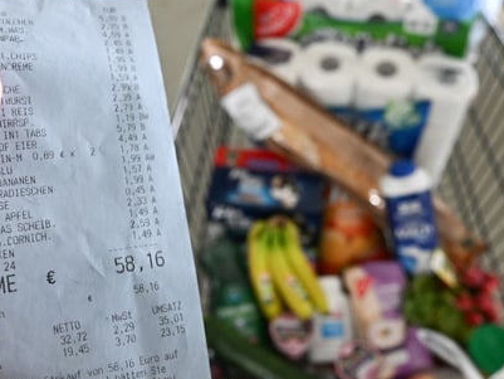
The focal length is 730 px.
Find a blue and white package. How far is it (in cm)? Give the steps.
Position in the image: (410, 215)
Edge pixels: (402, 160), (419, 273)
Apparent size = √((419 − 402)² + (273 − 160)²) = 114 px
Real size ≈ 17.9 cm
Depth = focal length × real size ÷ apparent size = 730 × 17.9 ÷ 114 = 114.6 cm
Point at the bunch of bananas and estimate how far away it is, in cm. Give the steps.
Position in the image: (282, 271)
Edge pixels: (260, 220), (303, 317)
Apparent size = √((303 − 260)² + (317 − 220)²) = 106 px
Real size ≈ 16.7 cm
Depth = focal length × real size ÷ apparent size = 730 × 16.7 ÷ 106 = 115.0 cm
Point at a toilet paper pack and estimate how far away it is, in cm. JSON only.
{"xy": [356, 3], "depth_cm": 114.7}
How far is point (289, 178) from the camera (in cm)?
118.1
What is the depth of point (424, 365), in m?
1.10
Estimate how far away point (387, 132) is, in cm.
122.5
